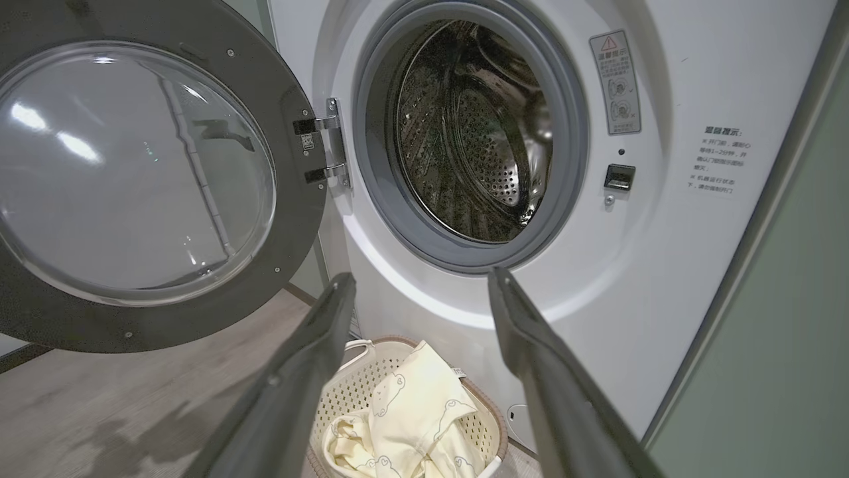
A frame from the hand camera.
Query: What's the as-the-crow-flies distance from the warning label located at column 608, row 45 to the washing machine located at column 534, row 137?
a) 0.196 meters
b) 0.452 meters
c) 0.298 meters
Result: b
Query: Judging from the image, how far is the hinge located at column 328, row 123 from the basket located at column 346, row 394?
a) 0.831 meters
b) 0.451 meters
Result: b
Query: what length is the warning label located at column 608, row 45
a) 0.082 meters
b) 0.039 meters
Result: a
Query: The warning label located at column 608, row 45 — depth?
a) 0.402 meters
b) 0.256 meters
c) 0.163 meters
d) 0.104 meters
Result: b
